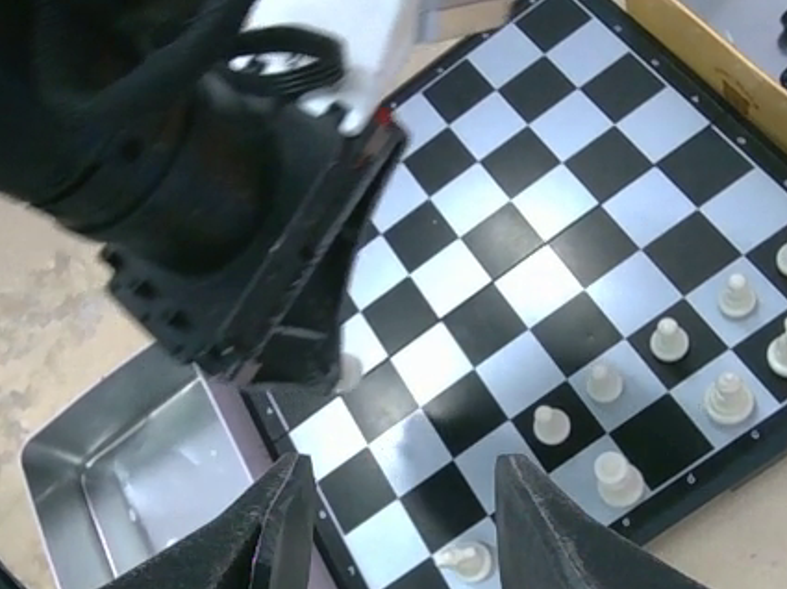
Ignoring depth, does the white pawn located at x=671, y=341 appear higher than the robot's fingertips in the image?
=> yes
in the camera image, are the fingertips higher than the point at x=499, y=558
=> yes
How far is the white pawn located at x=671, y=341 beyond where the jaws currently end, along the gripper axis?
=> 0.146 meters
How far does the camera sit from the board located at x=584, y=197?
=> 0.391 meters
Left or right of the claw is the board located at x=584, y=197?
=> right
